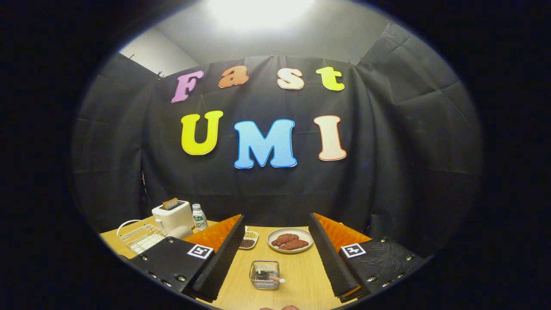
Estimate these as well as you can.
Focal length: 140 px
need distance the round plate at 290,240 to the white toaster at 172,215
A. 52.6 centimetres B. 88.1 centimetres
A
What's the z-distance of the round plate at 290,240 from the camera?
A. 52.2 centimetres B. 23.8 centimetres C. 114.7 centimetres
A
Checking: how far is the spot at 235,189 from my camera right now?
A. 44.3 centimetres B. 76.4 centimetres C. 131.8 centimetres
B
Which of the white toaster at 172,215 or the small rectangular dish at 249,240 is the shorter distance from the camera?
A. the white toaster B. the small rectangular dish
A
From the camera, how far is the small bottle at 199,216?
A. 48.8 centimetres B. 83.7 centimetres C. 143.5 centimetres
A
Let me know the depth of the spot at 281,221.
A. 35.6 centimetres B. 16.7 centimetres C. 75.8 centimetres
C
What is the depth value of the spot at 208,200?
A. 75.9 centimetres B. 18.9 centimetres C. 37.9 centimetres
A
